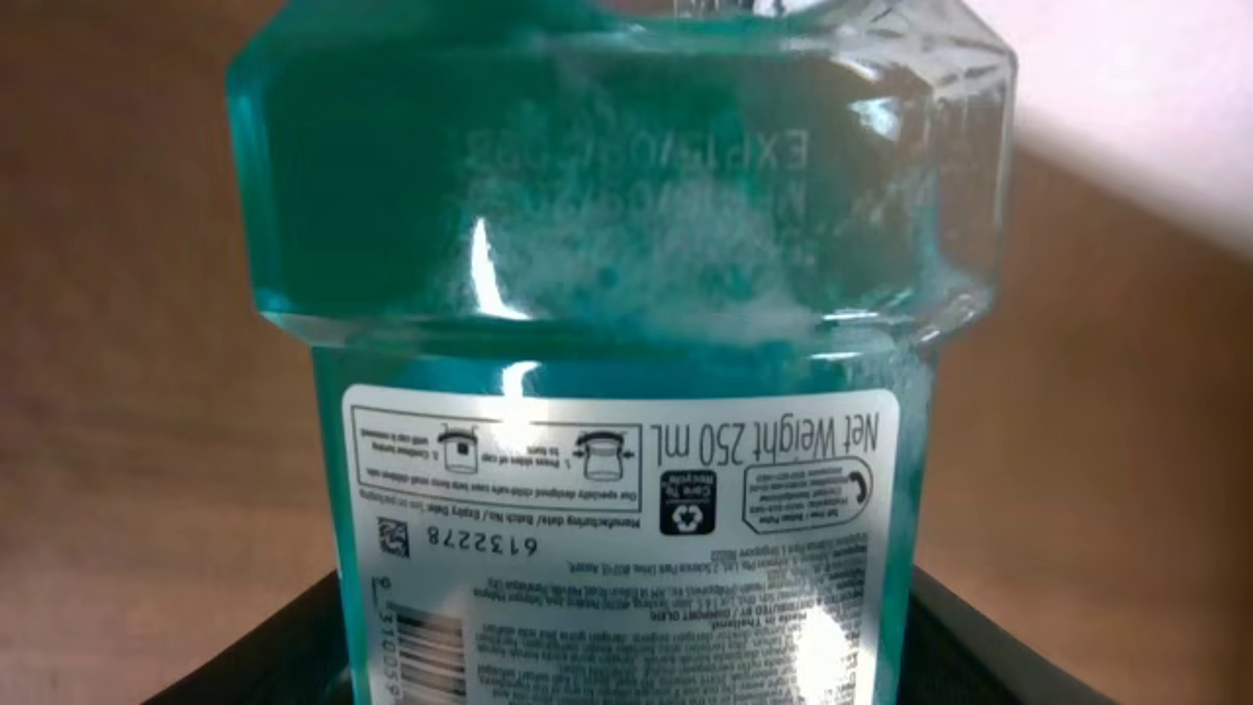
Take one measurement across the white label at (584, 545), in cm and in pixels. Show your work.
Real size ≈ 5.3 cm
Edges: (357, 545), (885, 545)
Size in pixels = 885 - 357 = 528 px
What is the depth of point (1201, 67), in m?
0.48
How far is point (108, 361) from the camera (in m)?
0.34
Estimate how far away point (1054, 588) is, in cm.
60.4
